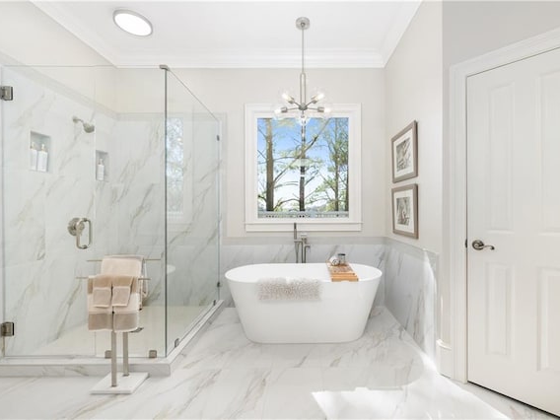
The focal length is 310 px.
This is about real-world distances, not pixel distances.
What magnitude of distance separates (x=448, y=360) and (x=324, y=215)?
1786mm

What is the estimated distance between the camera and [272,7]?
102 inches

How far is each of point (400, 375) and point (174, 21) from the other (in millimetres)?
3365

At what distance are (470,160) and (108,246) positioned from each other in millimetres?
2509

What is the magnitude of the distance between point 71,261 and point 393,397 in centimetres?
235

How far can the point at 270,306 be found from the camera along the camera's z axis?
2430 millimetres

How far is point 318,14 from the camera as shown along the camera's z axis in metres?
2.66

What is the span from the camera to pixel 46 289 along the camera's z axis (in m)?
2.31

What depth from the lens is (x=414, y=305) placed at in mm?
2523

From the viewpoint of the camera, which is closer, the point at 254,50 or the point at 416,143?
the point at 416,143

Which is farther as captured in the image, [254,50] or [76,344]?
[254,50]

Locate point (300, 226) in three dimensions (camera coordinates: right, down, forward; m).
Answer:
(0.23, 0.18, 3.38)

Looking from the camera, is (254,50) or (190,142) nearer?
(190,142)

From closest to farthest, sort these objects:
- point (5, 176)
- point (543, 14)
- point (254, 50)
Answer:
1. point (543, 14)
2. point (5, 176)
3. point (254, 50)

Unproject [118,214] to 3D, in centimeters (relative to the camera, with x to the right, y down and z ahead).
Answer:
(-112, 3, 223)

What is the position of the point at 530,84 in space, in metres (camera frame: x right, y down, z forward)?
(1.40, -0.70, 1.67)

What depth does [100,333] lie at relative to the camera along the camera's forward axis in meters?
2.33

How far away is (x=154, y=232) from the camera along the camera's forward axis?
224cm

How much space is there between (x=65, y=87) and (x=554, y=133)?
10.3ft

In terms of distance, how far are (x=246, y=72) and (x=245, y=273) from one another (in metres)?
2.13

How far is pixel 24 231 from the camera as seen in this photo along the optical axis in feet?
7.34

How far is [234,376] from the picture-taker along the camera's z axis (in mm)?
2067

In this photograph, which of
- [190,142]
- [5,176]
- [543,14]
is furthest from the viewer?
[190,142]
